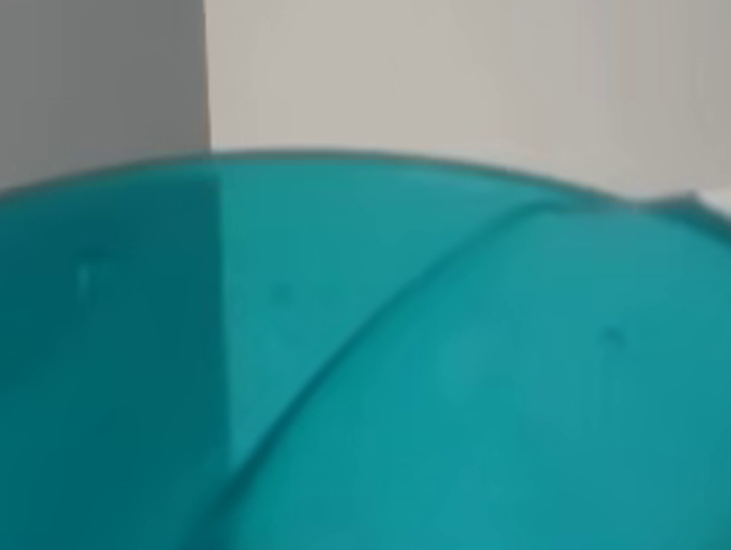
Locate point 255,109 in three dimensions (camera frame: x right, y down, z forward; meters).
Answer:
(-0.028, -0.042, 0.418)

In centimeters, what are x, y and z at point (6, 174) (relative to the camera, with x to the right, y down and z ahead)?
(-10.4, -2.9, 46.9)

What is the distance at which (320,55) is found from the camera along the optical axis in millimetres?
400

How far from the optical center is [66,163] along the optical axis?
482 millimetres

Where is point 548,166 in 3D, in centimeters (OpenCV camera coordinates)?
(3.5, -2.1, 32.7)

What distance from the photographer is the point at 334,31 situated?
398mm

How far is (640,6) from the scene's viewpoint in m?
0.317

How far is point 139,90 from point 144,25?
0.022 metres

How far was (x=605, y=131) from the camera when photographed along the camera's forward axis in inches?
12.47

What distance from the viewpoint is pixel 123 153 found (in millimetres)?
494

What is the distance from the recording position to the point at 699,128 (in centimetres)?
29.8

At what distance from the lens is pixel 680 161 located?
299 mm

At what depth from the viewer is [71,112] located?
488mm
